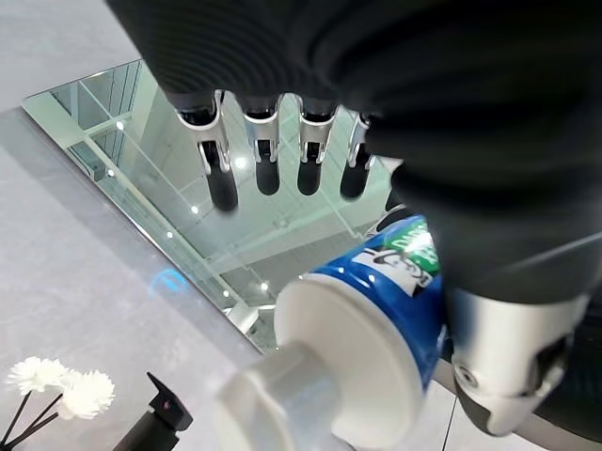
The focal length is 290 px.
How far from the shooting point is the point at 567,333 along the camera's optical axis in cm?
7.9

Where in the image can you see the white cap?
[310, 384]

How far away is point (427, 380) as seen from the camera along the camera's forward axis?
0.080 metres

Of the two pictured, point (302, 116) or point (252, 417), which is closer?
point (252, 417)

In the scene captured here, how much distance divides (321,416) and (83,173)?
1.840 ft

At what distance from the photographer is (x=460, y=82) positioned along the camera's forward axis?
0.047m

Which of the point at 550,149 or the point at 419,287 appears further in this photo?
the point at 419,287

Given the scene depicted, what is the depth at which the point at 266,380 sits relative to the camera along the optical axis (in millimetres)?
79

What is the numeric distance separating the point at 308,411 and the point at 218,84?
9.0 cm

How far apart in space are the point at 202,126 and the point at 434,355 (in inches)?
4.80

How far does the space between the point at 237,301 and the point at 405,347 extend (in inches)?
22.18

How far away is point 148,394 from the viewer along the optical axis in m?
0.394

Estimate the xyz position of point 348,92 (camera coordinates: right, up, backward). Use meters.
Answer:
(0.009, 0.031, -0.061)

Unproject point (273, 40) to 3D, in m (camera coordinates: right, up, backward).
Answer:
(-0.007, 0.041, -0.061)

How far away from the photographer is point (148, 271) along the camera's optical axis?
1.494 ft

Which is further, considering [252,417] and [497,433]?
[497,433]

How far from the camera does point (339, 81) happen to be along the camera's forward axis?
0.061 metres

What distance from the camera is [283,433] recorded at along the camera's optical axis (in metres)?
0.073
